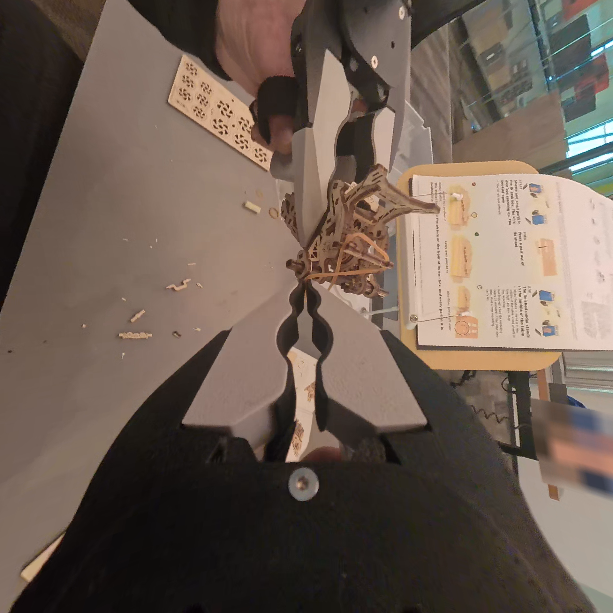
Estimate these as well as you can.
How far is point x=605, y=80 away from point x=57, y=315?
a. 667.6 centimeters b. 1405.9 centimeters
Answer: a
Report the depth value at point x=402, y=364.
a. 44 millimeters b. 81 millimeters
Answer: b
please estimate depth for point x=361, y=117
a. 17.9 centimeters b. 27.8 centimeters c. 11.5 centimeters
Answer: a
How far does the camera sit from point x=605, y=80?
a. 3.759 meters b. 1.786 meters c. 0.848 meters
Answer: a
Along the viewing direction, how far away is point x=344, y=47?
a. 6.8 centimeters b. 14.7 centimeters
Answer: b
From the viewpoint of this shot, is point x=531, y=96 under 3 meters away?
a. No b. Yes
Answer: a
